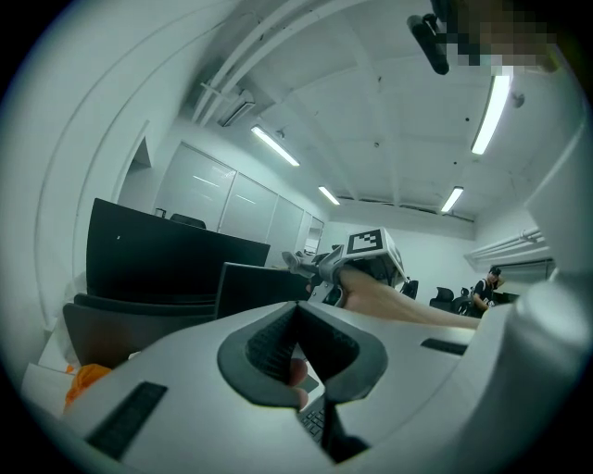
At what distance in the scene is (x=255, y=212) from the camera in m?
3.057

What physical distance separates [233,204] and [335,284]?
112.21 inches

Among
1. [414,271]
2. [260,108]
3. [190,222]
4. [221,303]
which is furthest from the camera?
[414,271]

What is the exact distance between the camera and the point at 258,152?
282.6 cm

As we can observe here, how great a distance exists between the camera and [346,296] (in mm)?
186

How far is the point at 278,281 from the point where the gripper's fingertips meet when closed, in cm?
17.8

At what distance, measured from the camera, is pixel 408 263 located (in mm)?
3631

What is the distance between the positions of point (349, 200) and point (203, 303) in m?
5.585

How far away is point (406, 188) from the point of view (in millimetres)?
3325

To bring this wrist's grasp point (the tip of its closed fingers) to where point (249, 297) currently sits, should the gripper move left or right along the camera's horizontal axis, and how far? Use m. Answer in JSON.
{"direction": "left", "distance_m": 0.090}

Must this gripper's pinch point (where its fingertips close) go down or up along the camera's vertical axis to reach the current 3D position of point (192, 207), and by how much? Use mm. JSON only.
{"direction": "up", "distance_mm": 512}

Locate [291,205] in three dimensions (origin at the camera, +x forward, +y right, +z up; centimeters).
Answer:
(389.7, -11.0, 80.8)

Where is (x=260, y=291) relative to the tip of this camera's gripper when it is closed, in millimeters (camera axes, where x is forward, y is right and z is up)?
(139, -73, -53)

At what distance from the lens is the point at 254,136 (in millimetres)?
2669

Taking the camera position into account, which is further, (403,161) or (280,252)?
(280,252)

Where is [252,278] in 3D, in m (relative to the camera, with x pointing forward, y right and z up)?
(0.237, -0.076, -0.077)

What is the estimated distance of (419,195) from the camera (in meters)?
3.360

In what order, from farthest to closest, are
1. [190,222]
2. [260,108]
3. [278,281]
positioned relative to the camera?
[260,108] → [190,222] → [278,281]

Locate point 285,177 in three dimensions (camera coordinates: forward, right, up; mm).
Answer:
(3571, -251, 1527)

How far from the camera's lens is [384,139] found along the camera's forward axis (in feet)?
6.551

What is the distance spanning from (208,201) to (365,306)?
2.764 meters

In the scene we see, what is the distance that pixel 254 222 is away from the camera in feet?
10.083

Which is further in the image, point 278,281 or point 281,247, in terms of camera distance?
point 281,247

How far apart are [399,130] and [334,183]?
2.873m

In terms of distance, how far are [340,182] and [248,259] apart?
15.161 feet

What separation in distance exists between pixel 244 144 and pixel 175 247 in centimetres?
301.8

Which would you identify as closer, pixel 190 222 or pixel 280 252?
pixel 190 222
